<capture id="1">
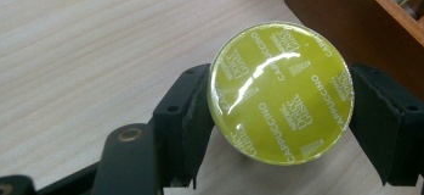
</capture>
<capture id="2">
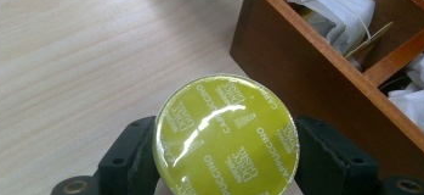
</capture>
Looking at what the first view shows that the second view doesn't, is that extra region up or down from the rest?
down
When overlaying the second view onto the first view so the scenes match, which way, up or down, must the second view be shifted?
up
